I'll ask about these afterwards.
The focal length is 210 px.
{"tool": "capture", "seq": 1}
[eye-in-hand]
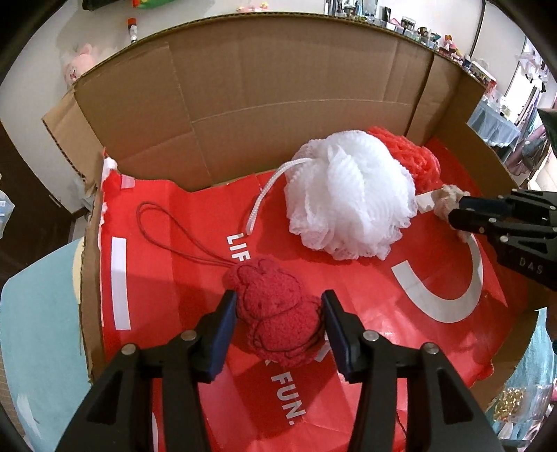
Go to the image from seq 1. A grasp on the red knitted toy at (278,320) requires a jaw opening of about 4.0 cm.
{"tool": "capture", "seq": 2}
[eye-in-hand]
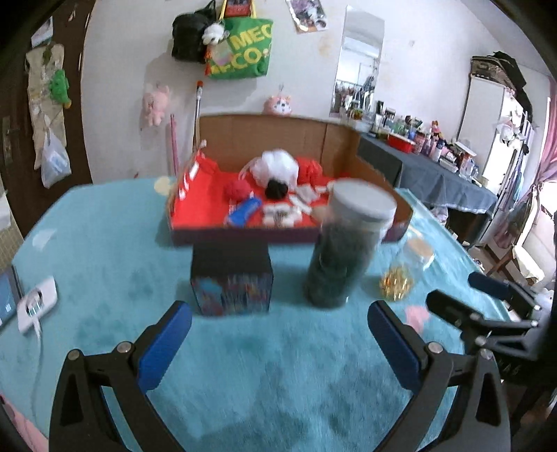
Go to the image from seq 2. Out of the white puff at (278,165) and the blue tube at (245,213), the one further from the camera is the white puff.
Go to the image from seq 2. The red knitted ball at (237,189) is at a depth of 34.7 cm.
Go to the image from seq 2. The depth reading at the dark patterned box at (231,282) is 16.6 cm.
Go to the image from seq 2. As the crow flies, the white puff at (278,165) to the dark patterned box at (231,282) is 28.1 cm.
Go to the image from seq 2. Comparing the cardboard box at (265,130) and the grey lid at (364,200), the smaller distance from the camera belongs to the grey lid.
